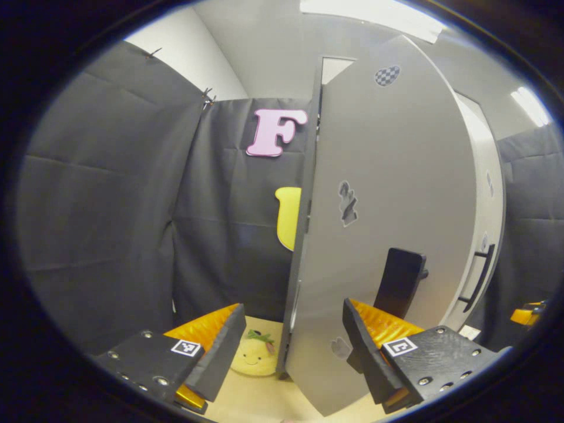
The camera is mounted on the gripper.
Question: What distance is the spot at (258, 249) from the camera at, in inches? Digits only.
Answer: 35.4

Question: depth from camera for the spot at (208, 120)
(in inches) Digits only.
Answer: 39.1

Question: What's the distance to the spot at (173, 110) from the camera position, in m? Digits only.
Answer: 0.781

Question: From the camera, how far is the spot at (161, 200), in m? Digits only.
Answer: 0.817

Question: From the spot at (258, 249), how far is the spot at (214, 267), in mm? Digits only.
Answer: 273

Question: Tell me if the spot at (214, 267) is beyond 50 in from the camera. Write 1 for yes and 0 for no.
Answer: 0

